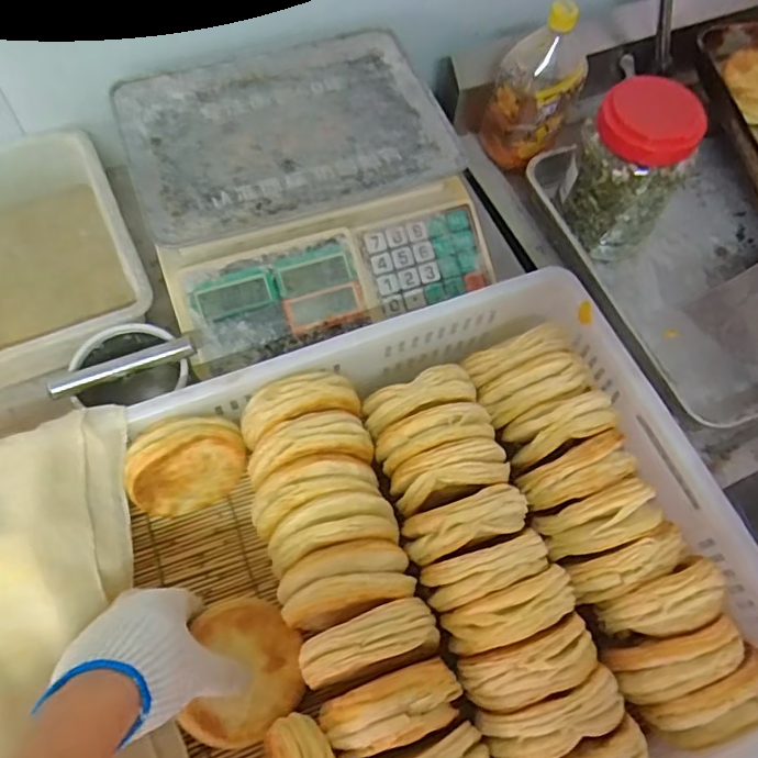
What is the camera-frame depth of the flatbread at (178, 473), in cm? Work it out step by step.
Edge pixels: (124, 464), (246, 464)
Actual span parallel to the image plane: about 10.6 cm
Apparent span = 246 - 124 = 122 px
Focal length: about 630 px
Depth = focal length * actual span / apparent span = 630 * 10.6 / 122 = 54.7 cm
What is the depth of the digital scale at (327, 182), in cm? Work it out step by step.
Edge pixels: (149, 235), (456, 136)
Actual span parallel to the image plane: about 36.0 cm
Apparent span = sqrt((456 - 149)^2 + (235 - 136)^2) = 323 px
Depth = focal length * actual span / apparent span = 630 * 36.0 / 323 = 70.2 cm
